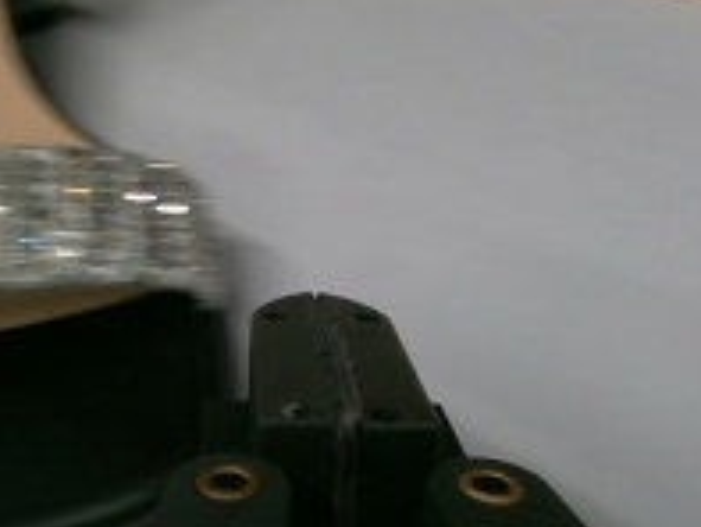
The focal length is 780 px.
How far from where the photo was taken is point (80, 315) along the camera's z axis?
161 millimetres

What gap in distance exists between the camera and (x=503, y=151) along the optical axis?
0.631 ft

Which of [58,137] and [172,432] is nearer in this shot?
[172,432]

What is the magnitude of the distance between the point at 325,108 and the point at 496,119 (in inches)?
1.71

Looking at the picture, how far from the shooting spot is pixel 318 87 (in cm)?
21.3

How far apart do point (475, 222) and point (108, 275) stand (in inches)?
3.29

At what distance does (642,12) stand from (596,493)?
0.434ft

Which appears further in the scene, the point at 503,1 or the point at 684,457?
the point at 503,1

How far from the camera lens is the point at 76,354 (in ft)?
0.511

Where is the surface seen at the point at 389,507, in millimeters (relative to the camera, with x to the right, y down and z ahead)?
(4, 24, 76)

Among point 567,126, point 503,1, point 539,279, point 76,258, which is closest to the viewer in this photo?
point 76,258

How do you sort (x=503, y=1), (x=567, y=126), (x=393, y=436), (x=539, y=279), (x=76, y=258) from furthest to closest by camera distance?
1. (x=503, y=1)
2. (x=567, y=126)
3. (x=539, y=279)
4. (x=76, y=258)
5. (x=393, y=436)

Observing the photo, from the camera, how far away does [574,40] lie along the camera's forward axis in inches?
8.36

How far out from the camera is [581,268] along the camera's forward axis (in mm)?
170

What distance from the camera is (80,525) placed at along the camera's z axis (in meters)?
0.128

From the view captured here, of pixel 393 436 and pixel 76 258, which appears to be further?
pixel 76 258

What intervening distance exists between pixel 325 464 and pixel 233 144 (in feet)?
0.466

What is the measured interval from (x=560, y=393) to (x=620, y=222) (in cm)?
4.4

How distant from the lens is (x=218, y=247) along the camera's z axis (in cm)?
18.4

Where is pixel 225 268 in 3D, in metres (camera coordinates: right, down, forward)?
(-0.030, 0.001, 0.180)

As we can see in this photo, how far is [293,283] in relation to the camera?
0.176m

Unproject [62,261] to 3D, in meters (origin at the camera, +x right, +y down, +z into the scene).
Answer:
(-0.053, 0.000, 0.137)

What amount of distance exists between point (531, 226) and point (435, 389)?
0.045m
